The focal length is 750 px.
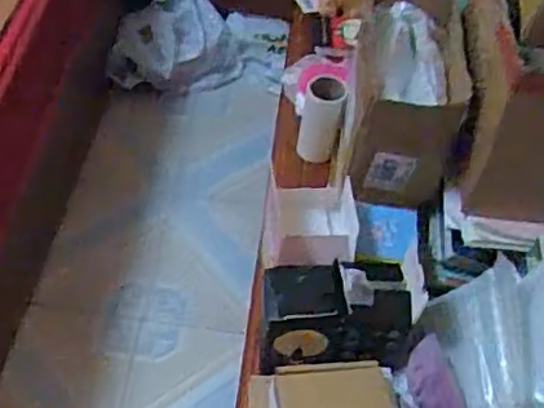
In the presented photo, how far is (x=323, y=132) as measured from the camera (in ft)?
2.94

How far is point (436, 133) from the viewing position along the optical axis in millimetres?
688

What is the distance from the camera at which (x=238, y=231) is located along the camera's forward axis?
1.53 metres

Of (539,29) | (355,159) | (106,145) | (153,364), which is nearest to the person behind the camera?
(539,29)

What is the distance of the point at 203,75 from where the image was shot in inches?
70.09

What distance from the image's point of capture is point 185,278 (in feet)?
4.77

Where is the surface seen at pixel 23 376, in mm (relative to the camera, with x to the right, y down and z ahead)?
(-438, 305, 1303)

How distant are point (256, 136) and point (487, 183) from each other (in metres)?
1.00

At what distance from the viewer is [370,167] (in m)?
0.72

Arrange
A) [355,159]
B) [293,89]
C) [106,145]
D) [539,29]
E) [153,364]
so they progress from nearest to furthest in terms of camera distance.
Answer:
[539,29] < [355,159] < [293,89] < [153,364] < [106,145]

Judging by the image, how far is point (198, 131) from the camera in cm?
174.3

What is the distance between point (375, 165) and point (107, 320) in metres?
0.82

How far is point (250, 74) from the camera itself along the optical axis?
1826 mm

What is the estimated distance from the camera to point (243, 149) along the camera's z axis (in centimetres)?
165.9

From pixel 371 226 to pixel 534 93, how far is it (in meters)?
0.20

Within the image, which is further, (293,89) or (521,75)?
(293,89)

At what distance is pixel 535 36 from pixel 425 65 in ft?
0.60

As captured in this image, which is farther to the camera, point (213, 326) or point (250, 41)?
point (250, 41)

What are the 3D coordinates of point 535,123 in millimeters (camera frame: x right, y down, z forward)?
(216, -67, 629)

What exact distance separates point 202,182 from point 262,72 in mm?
355

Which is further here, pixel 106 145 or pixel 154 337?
pixel 106 145

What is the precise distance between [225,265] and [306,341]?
2.753 feet

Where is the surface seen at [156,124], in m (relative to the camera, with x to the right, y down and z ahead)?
(-0.276, -0.191, 1.773)
